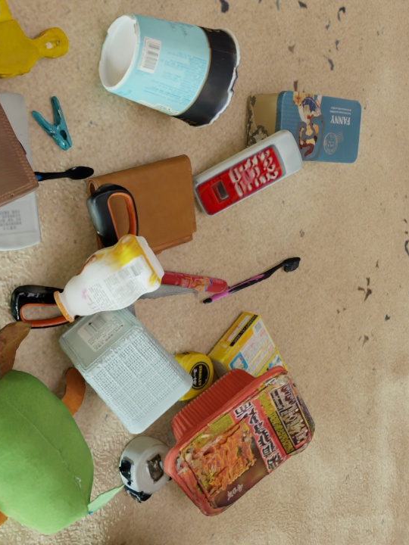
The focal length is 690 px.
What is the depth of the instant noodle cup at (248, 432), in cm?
86.1
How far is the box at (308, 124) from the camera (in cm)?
91.7
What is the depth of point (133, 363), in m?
0.694
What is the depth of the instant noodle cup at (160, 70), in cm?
73.6
